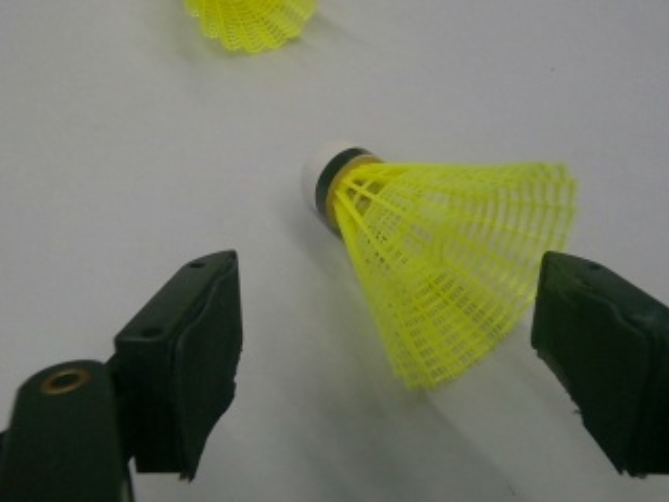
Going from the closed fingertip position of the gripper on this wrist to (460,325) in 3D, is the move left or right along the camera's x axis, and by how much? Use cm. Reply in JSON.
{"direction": "right", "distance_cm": 2.7}

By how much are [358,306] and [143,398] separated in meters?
0.08

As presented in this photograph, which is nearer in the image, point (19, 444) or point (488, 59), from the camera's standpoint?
point (19, 444)

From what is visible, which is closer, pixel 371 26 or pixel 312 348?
pixel 312 348

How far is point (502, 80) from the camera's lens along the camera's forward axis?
0.22 m

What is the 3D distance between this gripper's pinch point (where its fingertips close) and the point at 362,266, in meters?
0.02

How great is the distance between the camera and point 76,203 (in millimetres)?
157

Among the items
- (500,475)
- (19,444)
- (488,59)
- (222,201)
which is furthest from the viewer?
(488,59)

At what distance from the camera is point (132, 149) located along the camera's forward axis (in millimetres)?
173

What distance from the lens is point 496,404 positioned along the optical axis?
127 millimetres

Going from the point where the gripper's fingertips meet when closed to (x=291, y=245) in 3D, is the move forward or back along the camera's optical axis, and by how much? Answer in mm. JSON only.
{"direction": "forward", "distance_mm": 42}

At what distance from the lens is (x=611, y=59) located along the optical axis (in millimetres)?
237

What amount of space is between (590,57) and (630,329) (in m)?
0.22

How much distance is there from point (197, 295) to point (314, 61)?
168 mm

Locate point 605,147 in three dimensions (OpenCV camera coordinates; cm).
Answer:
(11.9, -4.6, 19.5)

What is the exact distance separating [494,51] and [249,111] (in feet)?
0.43

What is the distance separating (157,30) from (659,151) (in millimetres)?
238

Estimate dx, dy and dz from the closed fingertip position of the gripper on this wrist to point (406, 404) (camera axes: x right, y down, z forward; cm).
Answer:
(0.8, 3.6, 1.4)

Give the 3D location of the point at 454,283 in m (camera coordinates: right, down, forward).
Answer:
(0.038, 0.010, 0.143)

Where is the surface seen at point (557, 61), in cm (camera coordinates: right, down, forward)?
(11.6, -9.8, 23.1)

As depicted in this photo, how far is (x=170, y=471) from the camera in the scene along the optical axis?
68 millimetres

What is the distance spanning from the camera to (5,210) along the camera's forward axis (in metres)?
0.15

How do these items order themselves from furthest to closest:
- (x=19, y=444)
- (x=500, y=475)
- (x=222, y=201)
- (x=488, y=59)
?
(x=488, y=59) → (x=222, y=201) → (x=500, y=475) → (x=19, y=444)

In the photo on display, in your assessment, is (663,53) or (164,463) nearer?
(164,463)

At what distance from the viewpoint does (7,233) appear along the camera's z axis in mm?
149

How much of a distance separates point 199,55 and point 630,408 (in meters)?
0.21

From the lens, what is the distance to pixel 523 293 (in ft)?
0.45
